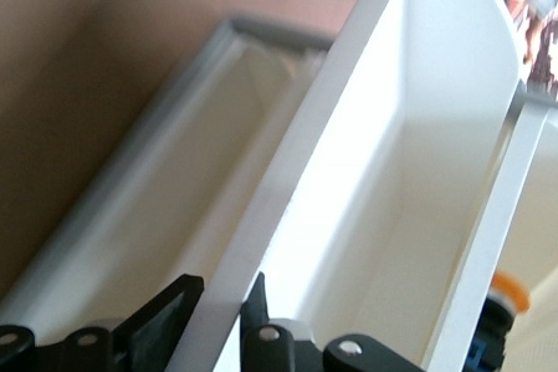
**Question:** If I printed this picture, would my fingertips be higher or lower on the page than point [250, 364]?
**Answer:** higher

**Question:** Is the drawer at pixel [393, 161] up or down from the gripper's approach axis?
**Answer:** up

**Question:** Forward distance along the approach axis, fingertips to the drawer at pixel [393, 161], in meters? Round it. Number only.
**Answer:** 0.14

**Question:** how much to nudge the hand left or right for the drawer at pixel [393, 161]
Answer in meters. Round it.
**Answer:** right: 0.10

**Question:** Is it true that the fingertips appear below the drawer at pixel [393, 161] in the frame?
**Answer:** yes

